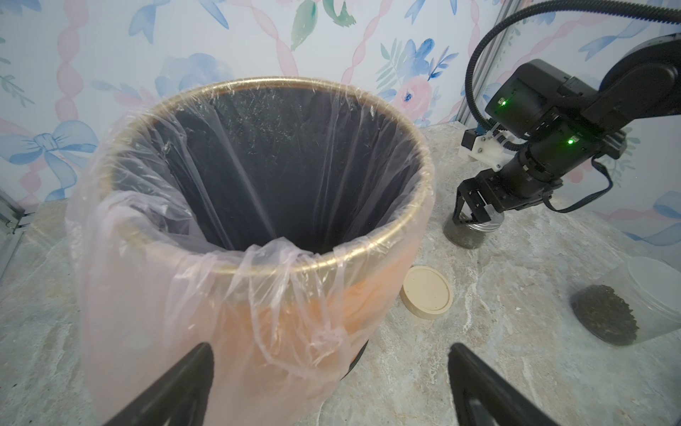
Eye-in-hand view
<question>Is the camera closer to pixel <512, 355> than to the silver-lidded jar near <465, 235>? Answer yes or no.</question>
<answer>yes</answer>
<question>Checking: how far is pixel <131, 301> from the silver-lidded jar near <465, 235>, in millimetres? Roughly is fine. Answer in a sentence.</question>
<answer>The distance of pixel <131, 301> from the silver-lidded jar near <465, 235> is about 466 mm.</answer>
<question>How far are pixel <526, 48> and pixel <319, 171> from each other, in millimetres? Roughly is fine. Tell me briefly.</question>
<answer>Straight-line distance, pixel <526, 48> to pixel <319, 171>: 754 mm.</answer>
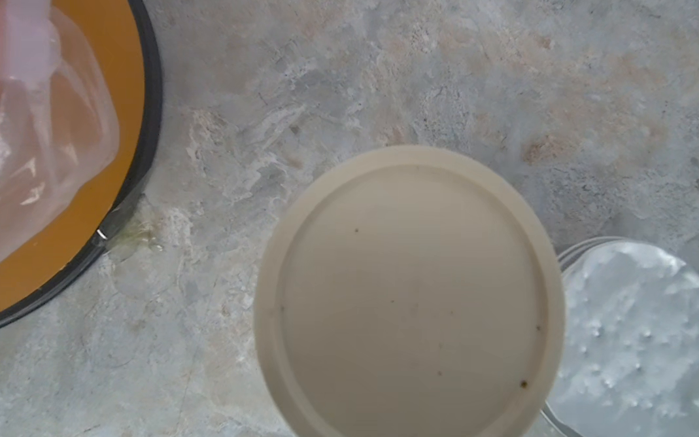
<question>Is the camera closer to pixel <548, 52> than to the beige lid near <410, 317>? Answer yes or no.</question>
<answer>no</answer>
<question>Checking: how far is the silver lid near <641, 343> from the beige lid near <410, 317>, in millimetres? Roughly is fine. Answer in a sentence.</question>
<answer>The distance of the silver lid near <641, 343> from the beige lid near <410, 317> is about 121 mm.</answer>
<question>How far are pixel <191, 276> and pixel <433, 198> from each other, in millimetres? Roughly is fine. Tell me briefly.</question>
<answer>Straight-line distance, pixel <191, 276> to pixel <433, 198>: 167 mm.</answer>
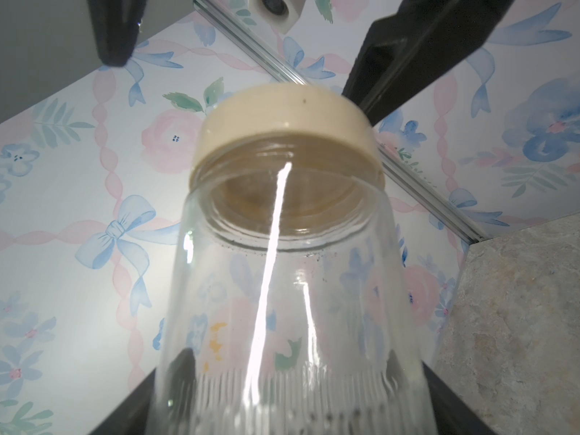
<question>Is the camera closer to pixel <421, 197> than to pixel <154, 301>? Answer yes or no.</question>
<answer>no</answer>
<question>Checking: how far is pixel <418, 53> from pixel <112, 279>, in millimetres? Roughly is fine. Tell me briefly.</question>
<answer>The distance of pixel <418, 53> from pixel <112, 279> is about 519 mm.</answer>
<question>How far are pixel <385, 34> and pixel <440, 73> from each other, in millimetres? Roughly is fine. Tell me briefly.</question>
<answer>Straight-line distance, pixel <385, 34> to pixel <440, 73>: 40 mm.</answer>
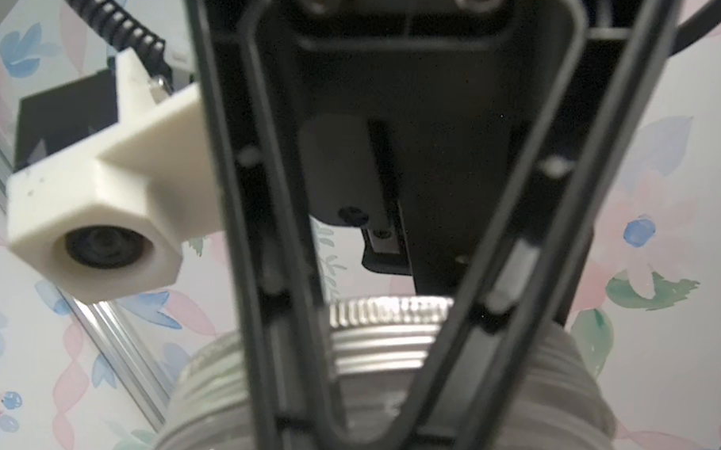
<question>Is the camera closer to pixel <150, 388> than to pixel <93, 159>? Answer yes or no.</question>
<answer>no</answer>
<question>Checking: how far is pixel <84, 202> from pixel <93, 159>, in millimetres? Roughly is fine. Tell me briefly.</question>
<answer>The distance of pixel <84, 202> from pixel <93, 159> is about 10 mm.</answer>
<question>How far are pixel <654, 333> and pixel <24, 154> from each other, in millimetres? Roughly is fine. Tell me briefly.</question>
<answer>Straight-line distance, pixel <654, 333> to pixel <24, 154>: 560 mm.</answer>
